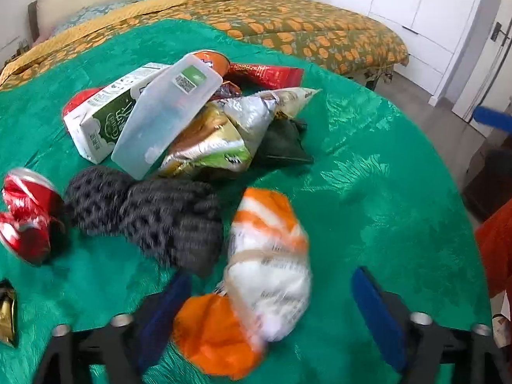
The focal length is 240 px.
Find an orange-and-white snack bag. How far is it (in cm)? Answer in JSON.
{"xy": [261, 272], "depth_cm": 10.3}
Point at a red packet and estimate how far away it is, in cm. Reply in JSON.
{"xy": [269, 75], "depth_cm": 24.7}
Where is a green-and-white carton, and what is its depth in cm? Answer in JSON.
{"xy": [109, 116], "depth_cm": 16.1}
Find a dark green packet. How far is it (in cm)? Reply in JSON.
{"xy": [285, 140], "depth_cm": 18.8}
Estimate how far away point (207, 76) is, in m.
0.139
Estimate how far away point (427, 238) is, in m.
0.166
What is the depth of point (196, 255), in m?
0.107
